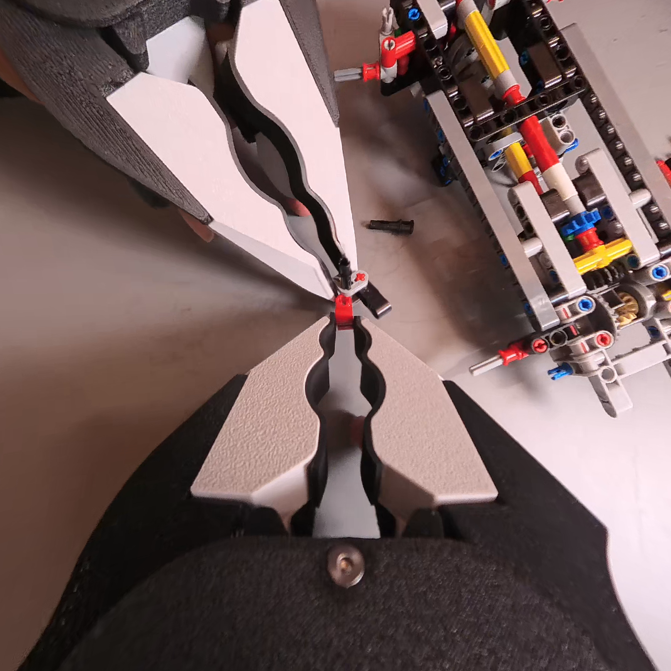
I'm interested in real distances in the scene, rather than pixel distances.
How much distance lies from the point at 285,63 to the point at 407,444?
5.12 inches

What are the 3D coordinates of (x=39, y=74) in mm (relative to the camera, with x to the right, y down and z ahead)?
(-78, -69, 88)

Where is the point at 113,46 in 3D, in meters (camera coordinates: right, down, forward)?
(-0.066, -0.085, 0.099)

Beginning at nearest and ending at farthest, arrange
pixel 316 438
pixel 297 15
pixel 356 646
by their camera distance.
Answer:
pixel 356 646
pixel 316 438
pixel 297 15

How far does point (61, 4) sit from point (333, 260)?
105mm

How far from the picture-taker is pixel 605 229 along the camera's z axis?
0.14 meters

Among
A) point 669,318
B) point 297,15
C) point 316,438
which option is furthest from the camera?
point 669,318

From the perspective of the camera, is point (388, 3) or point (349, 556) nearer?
point (349, 556)

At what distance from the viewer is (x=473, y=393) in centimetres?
15.8

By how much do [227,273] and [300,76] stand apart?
0.304 feet

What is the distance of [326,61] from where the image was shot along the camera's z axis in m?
0.12

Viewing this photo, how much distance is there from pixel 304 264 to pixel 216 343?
65 mm

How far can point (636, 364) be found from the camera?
0.13 m

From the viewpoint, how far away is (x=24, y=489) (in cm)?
14.3

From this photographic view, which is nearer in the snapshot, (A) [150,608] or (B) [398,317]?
(A) [150,608]

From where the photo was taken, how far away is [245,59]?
0.350ft

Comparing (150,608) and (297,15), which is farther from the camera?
(297,15)

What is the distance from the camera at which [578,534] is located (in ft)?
0.18

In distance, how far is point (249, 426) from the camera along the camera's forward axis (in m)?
0.08

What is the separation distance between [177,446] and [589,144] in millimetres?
277

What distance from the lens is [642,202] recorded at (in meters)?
0.13

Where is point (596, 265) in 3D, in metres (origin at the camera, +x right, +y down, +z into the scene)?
(0.111, -0.029, 0.129)

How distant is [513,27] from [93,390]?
10.51 inches
